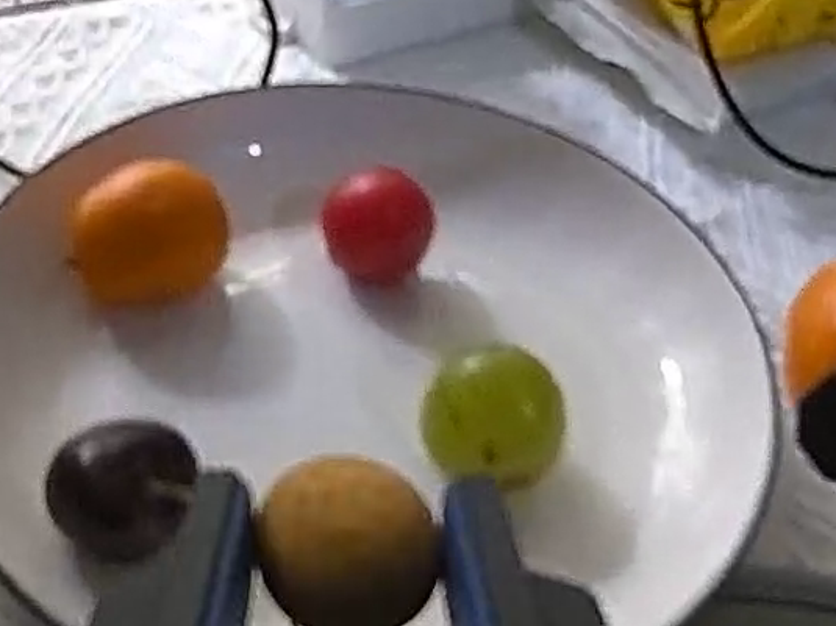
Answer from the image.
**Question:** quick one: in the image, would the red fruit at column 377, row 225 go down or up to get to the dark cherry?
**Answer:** down

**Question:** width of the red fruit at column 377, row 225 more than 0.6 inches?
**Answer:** Yes.

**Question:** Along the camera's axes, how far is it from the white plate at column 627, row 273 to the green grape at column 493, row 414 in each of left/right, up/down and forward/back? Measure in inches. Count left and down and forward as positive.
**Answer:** [1.7, 1.0, -2.1]

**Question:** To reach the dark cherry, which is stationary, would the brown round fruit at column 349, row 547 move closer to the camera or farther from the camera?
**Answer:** farther

